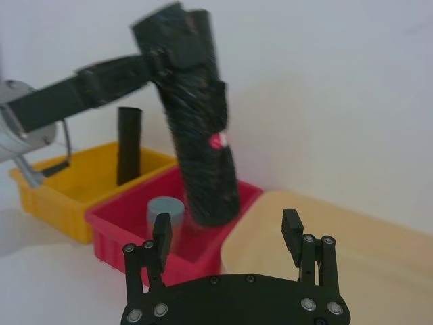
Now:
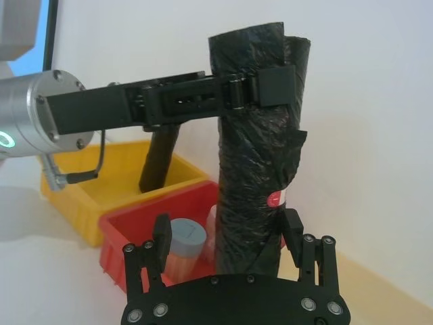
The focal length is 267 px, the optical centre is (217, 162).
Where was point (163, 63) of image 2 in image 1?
hidden
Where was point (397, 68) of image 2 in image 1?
[315, 24]
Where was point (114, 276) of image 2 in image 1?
[111, 261]
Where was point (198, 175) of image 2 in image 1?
[169, 161]
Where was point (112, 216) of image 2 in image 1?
[97, 209]
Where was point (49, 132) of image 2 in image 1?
[17, 133]
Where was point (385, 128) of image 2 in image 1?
[318, 79]
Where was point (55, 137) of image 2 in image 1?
[23, 135]
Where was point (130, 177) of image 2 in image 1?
[106, 178]
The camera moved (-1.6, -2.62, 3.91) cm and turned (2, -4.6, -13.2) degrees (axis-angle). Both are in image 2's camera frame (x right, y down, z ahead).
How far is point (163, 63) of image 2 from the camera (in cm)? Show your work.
Match in image 1: hidden, so can't triangulate
Estimated depth ≈ 55.9 cm
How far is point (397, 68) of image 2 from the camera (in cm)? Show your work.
Match in image 1: (315, 24)
Lens distortion: small
With the camera's turn undone = (315, 24) rotated by (-2, 4.6, 13.2) degrees = (367, 59)
Shift in x = 367 - 397 = -30 px
Pixels from centre = 367 - 217 = 150 px
Depth = (focal length * move right - pixels from centre * move ahead) / shift = (267 * (-1.6) - 150 * 3.91) / (-30) = (-427.2 - 586.5) / (-30) = -1013.7 / (-30) = 33.8 cm
